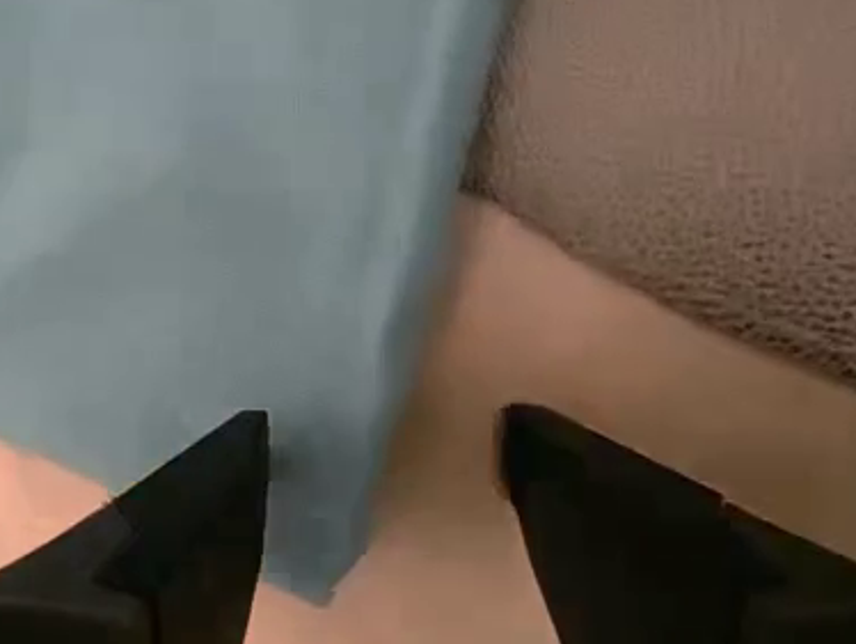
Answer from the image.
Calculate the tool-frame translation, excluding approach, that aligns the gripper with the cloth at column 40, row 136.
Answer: left 6.4 cm; up 4.0 cm
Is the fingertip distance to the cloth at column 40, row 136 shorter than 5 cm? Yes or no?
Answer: no
